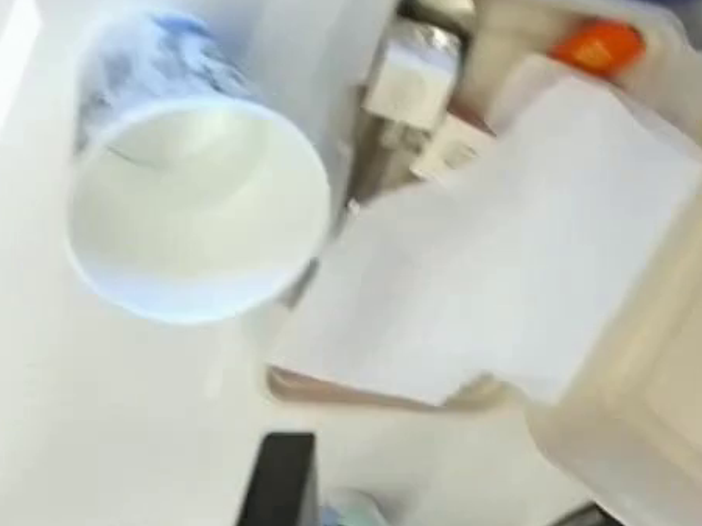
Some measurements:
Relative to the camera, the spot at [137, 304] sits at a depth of 15.7 in.
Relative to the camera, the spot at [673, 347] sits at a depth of 22.6 in.
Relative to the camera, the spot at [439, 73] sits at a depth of 18.1 in.
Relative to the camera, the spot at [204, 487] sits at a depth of 24.0 in.
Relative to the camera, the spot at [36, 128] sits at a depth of 18.7 in.
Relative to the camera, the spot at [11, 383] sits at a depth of 21.3 in.
